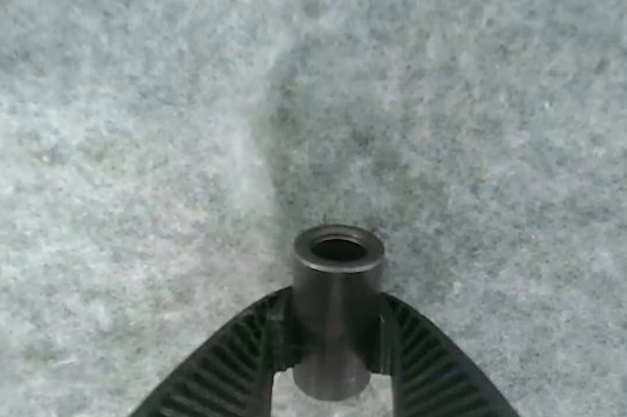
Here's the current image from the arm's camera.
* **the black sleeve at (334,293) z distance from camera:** 10.6 centimeters
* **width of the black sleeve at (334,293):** 1.9 centimeters
